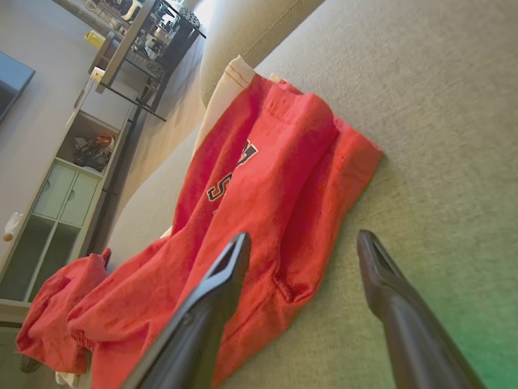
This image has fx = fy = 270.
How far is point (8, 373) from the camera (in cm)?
182.1
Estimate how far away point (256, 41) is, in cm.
46.6
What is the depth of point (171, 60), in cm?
250.8
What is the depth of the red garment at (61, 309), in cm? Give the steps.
Real size ≈ 13.6 cm
Edges: (49, 365), (71, 264)
Size in the image = √((71 - 49)² + (365 - 264)²) = 103 px
Distance from the camera = focal length × real size / size in the image = 270 × 13.6 / 103 = 35.7 cm
